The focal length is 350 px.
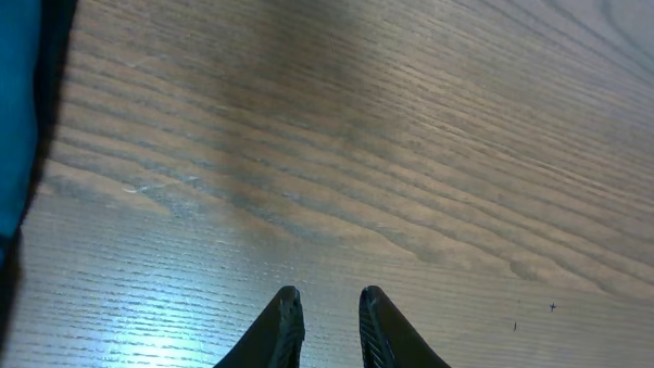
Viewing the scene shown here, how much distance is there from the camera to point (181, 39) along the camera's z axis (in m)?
0.209

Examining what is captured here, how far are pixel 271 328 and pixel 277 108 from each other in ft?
0.562

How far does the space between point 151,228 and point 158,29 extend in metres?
0.116

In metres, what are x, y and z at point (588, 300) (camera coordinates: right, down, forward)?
(0.217, 0.096, 0.287)

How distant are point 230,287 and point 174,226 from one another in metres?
0.049

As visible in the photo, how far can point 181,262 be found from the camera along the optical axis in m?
0.207

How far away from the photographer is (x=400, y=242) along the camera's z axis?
24.3 cm

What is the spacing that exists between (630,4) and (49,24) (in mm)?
444

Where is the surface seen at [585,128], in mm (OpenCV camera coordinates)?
(217, -47, 290)

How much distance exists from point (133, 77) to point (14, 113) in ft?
0.189

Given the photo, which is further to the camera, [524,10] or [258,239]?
[524,10]

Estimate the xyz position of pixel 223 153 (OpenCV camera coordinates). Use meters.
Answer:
(-0.063, -0.018, 0.214)

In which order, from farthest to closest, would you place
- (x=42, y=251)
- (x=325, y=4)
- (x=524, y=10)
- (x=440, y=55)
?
(x=524, y=10), (x=440, y=55), (x=325, y=4), (x=42, y=251)

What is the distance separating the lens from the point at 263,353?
0.206 ft

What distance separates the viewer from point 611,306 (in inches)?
11.55

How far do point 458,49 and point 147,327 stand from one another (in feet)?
0.908

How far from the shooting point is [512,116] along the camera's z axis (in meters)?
0.270

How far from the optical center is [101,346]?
195mm

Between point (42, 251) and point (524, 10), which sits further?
point (524, 10)

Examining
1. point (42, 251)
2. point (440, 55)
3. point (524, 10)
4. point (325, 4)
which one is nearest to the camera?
point (42, 251)

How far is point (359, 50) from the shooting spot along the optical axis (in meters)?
0.238

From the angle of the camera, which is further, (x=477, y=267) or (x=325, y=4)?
(x=477, y=267)

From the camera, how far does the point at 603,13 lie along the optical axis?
0.980ft
